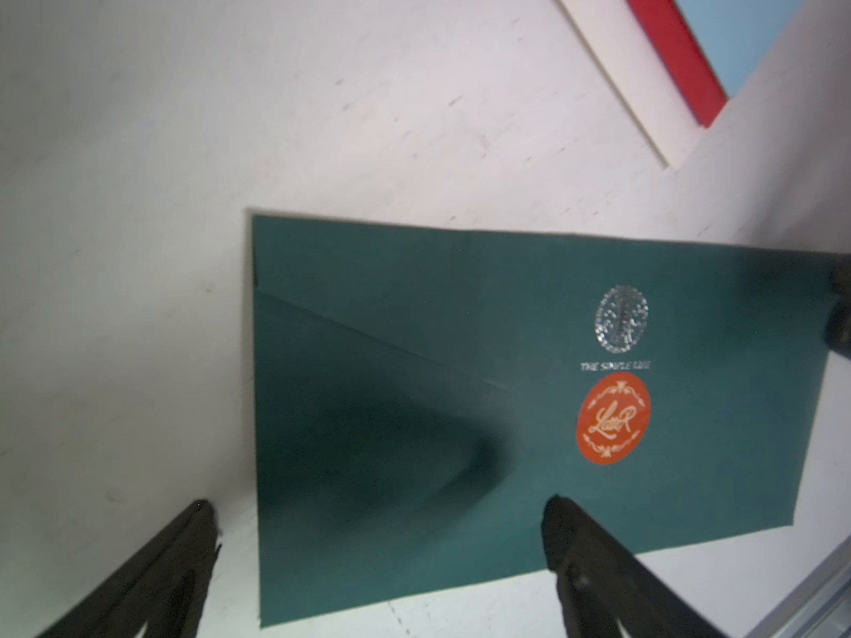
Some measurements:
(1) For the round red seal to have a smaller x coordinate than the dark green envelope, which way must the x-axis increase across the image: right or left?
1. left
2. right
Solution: 1
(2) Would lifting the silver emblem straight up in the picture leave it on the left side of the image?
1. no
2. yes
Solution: 1
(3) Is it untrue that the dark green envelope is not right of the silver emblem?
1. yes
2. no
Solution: 2
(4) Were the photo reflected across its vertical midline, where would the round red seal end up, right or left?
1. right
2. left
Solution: 2
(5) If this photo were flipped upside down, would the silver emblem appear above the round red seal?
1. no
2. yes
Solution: 1
